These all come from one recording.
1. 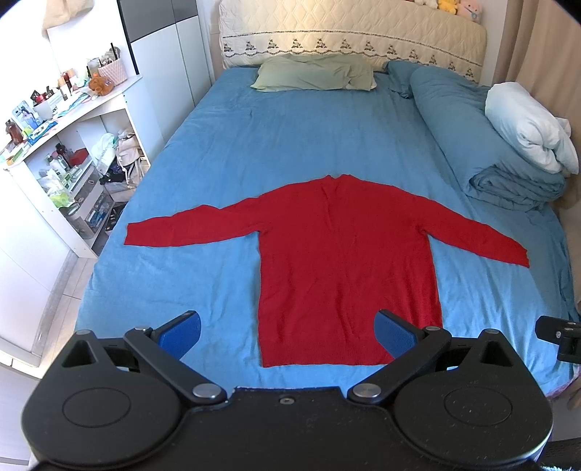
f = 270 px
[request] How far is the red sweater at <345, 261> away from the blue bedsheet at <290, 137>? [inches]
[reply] approx. 22.7 inches
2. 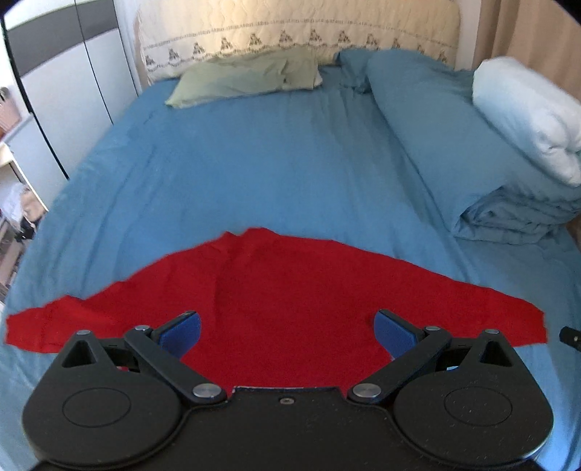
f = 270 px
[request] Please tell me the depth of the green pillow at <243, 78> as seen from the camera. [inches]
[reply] approx. 37.3 inches
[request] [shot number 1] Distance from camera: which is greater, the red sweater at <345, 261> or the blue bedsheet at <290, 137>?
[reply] the blue bedsheet
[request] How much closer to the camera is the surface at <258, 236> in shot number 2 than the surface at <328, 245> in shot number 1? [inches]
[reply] 5.7 inches
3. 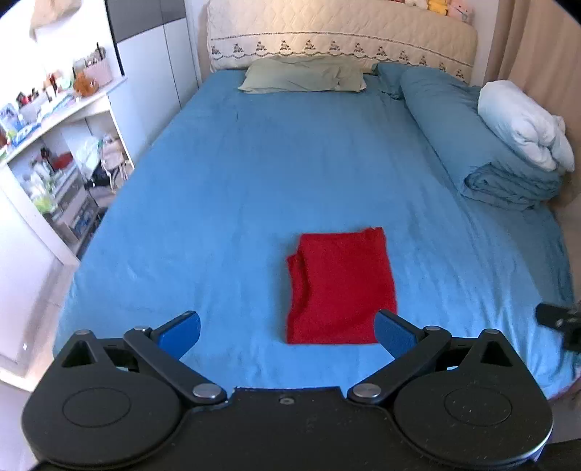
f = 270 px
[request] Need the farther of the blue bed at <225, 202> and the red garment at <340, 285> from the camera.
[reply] the blue bed
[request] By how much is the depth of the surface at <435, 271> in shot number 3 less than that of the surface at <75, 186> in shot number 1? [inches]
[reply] 13.8 inches
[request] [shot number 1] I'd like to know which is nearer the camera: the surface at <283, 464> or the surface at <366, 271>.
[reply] the surface at <283, 464>
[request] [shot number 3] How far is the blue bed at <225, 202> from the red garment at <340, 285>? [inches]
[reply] approx. 15.7 inches
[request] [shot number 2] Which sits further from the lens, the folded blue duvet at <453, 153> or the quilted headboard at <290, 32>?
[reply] the quilted headboard
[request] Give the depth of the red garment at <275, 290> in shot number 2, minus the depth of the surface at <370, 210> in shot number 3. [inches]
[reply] -10.4 inches
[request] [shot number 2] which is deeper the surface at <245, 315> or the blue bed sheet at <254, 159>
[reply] the blue bed sheet at <254, 159>
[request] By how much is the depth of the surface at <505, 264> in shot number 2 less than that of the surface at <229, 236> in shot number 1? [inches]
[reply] 9.3 inches
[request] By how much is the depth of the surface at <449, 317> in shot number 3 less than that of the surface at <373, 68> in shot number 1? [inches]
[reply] 34.3 inches
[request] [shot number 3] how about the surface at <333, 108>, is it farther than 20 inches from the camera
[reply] yes
